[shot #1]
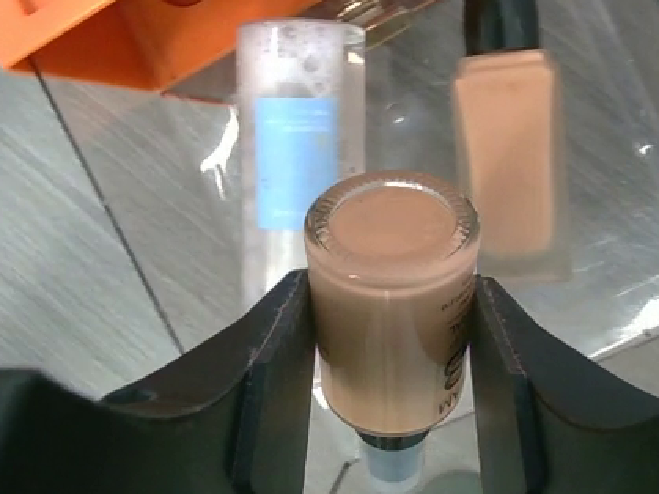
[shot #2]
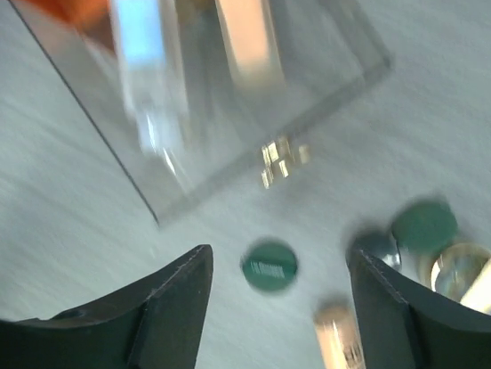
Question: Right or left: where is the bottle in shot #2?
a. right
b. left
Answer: b

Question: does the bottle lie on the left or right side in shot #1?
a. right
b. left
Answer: a

